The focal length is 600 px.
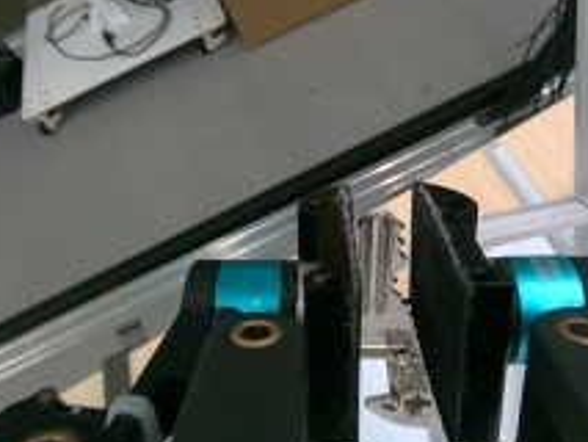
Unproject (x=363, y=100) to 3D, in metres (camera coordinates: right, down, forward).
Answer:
(0.166, -0.286, 1.420)

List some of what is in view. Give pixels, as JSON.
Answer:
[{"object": "silver key", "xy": [376, 258]}]

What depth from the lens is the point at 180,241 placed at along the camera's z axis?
130.0cm

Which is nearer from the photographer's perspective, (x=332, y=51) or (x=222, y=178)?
(x=222, y=178)

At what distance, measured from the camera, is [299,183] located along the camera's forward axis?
129.5 cm

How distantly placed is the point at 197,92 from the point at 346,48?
1.396ft

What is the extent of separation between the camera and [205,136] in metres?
1.53

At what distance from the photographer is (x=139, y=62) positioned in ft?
5.53

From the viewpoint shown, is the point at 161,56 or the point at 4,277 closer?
the point at 4,277

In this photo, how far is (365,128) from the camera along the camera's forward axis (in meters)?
1.36

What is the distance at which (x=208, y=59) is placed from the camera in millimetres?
1731

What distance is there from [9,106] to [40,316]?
34.12 inches

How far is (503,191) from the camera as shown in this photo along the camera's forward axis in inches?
16.70

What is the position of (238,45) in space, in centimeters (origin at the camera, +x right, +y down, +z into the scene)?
(-15.6, -50.4, 172.7)

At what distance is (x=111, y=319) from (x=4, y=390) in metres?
0.26

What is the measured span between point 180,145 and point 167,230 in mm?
273

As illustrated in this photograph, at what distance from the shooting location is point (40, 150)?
68.73 inches

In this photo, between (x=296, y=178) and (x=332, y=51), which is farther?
(x=332, y=51)
